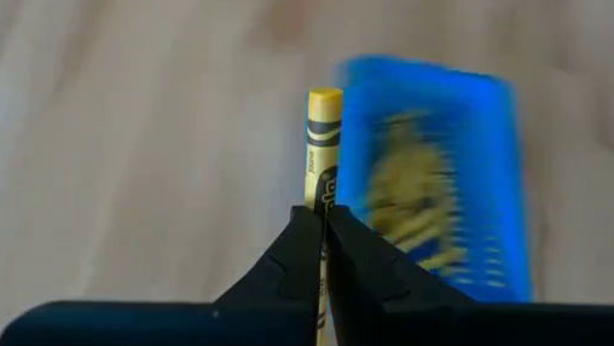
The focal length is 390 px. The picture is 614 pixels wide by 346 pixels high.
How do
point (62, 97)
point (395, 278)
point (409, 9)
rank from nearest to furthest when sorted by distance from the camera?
point (395, 278), point (62, 97), point (409, 9)

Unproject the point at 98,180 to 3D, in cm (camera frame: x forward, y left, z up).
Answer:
(22.3, 12.2, -0.5)

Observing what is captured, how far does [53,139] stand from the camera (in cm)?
21.9

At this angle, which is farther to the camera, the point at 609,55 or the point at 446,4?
the point at 609,55

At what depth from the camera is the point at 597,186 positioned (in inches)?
14.10

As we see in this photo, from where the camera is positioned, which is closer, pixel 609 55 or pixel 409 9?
pixel 409 9

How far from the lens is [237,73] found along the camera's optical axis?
26.3 cm

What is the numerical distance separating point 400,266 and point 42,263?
0.21 metres

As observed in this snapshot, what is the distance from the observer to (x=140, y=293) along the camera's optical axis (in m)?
0.22

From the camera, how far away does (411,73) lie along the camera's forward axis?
25.1 cm

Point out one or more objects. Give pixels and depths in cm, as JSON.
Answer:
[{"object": "yellow crayon", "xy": [320, 155], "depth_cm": 9.6}]

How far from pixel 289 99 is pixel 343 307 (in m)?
0.21

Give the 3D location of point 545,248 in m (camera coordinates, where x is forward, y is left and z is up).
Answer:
(0.326, -0.192, -0.061)

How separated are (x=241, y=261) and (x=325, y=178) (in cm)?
16.0

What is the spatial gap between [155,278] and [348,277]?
182 millimetres

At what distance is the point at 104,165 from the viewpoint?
226 mm

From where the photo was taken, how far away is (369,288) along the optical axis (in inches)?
2.57

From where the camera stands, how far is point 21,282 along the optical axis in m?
0.20
